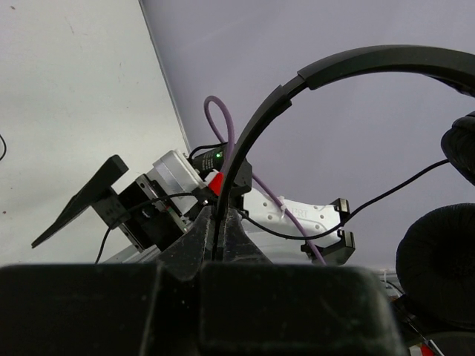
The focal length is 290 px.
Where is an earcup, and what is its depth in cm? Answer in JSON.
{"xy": [438, 267], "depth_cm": 15.3}
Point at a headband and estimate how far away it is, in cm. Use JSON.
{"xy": [256, 133], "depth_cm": 10.9}
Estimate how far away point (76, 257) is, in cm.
50.6
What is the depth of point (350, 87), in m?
0.74
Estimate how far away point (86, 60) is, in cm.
62.0
